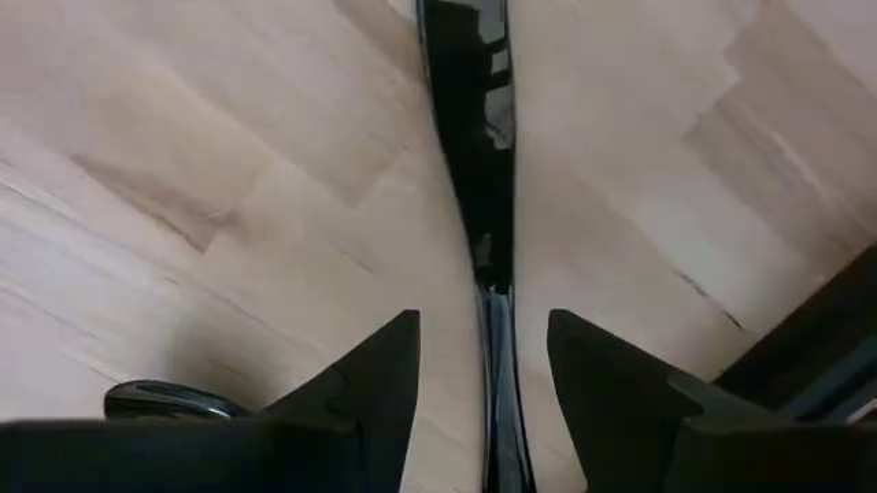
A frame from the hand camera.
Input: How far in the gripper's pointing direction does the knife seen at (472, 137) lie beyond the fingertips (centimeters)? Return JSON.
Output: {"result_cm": 1.9}
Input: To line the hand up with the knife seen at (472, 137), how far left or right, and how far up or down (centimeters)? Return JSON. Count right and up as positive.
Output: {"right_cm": -0.3, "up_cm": 4.3}
